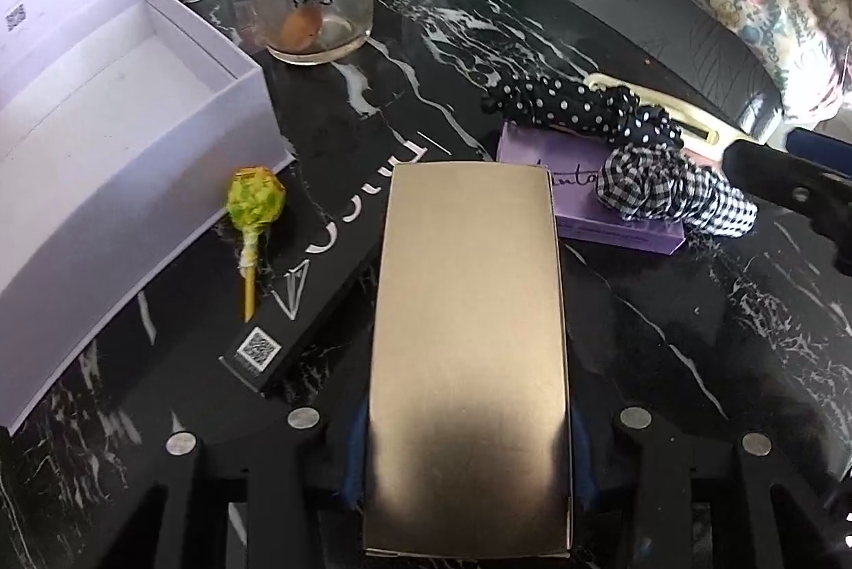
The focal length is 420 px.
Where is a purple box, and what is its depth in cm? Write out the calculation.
Pixel: (571, 157)
Edges: (522, 126), (638, 249)
Apparent size = √((638 - 522)² + (249 - 126)²) = 169 px
Actual size ≈ 8.0 cm
Depth = focal length · actual size / apparent size = 420 · 8.0 / 169 = 19.9 cm
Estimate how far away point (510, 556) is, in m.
0.07
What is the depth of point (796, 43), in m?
0.26
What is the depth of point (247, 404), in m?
0.13
